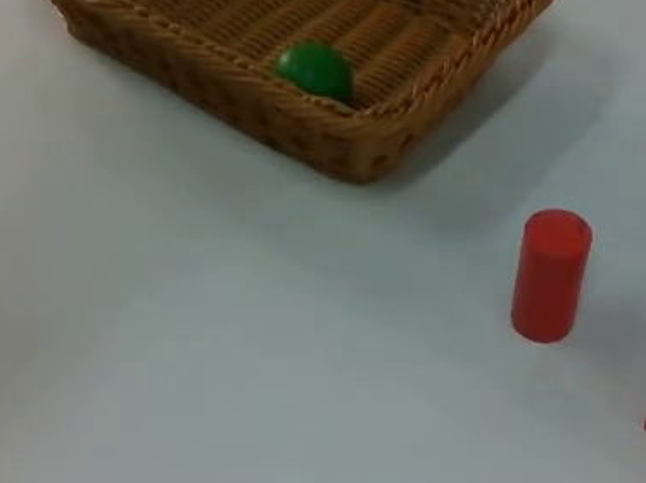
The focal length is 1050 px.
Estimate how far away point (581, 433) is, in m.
0.453
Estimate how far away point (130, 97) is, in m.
0.615
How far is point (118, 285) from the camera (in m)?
0.519
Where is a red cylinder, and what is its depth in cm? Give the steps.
Location: (551, 275)
Edges: (517, 269), (580, 282)
Size in the image = √((580 − 517)² + (282 − 269)²) = 64 px
Actual size ≈ 2.7 cm
Distance from the camera = focal length × actual size / size in the image = 1050 × 2.7 / 64 = 44.3 cm
